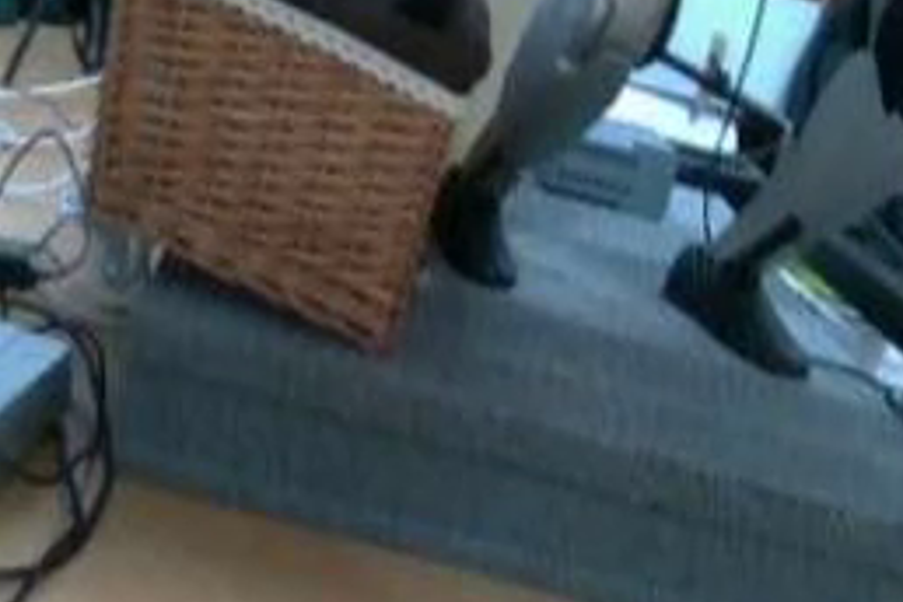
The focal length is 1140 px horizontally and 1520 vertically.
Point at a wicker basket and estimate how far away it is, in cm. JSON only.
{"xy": [271, 148], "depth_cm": 94.7}
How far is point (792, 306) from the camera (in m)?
1.396
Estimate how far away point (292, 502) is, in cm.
97.3
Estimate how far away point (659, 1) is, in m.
0.999
